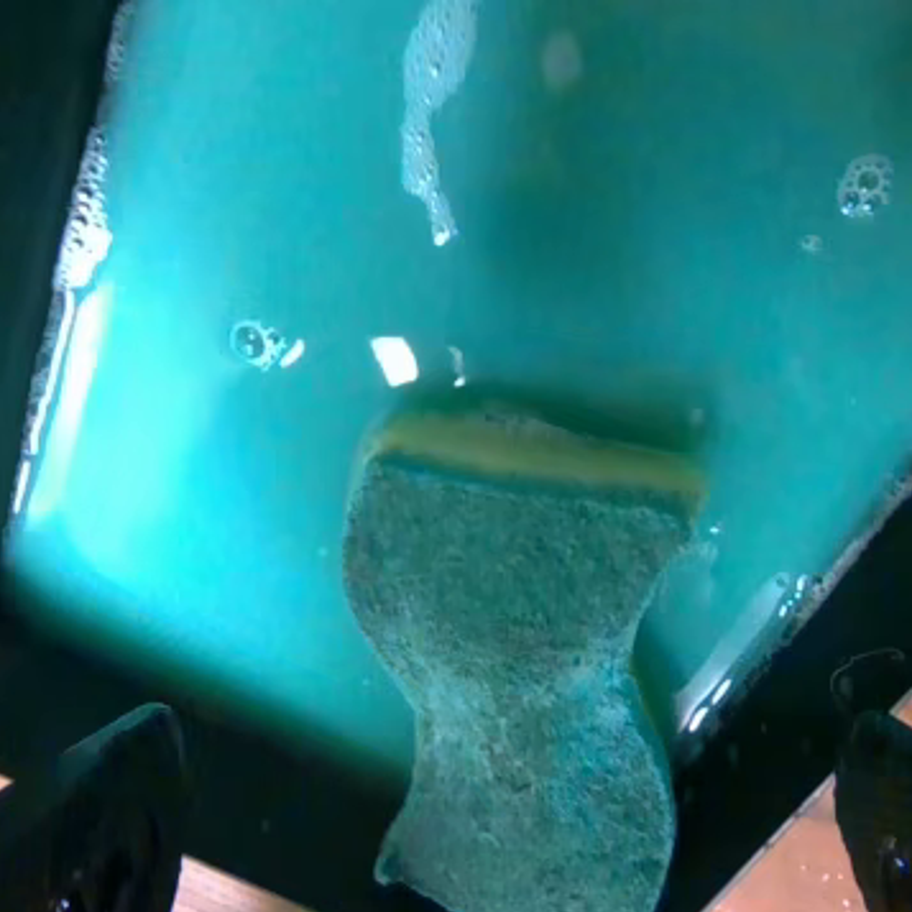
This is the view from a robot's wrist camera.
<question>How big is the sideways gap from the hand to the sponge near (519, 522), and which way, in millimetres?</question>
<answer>right 2</answer>
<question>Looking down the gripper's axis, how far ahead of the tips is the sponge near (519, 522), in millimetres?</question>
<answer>55</answer>
